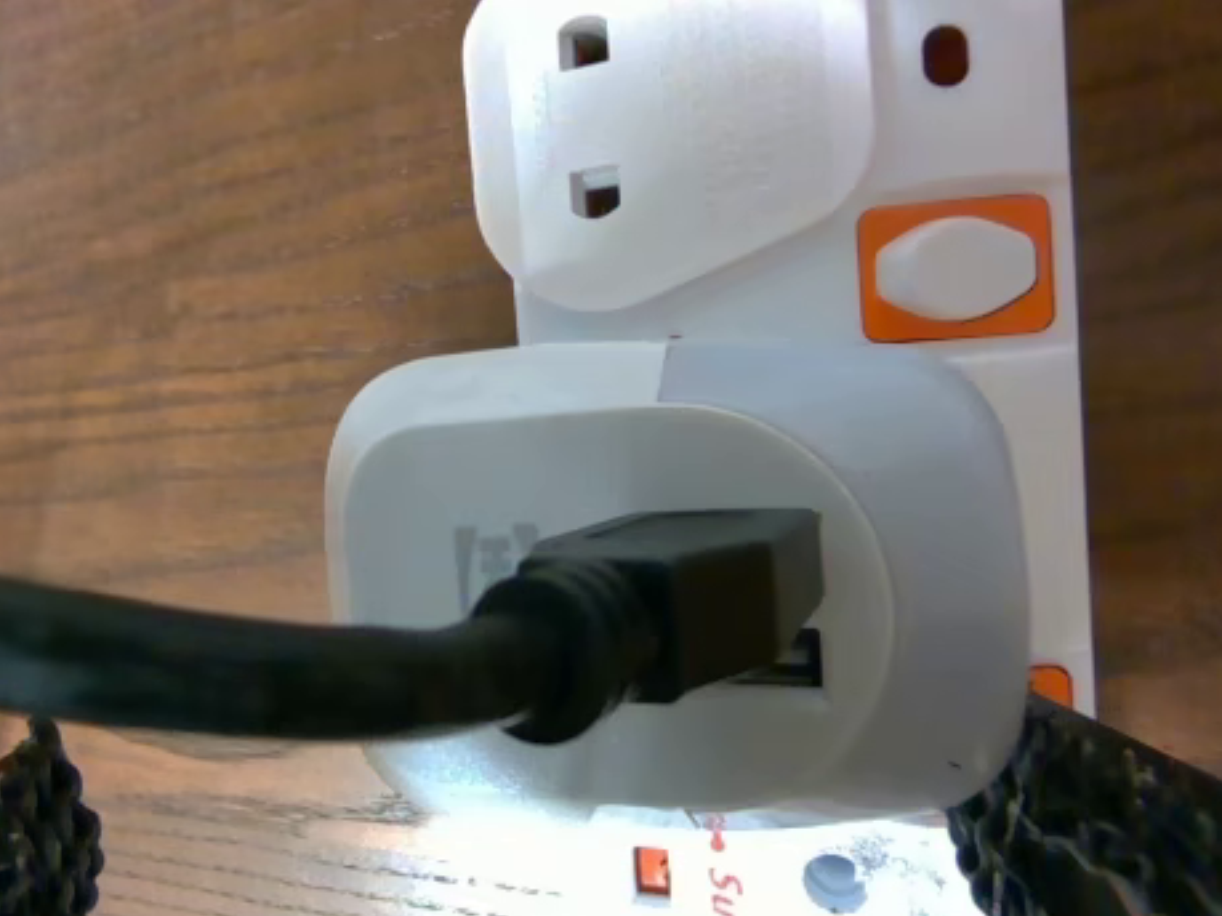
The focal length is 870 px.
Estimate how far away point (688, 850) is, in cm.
11.0
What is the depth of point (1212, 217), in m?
0.106
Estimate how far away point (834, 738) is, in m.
0.073
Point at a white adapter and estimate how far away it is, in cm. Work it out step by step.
Pixel: (773, 185)
Edge pixels: (352, 408), (1076, 408)
Apparent span = 1076 − 352 = 724 px
Physical span ≈ 8.1 cm
Depth = focal length × physical span / apparent span = 870 × 8.1 / 724 = 9.7 cm
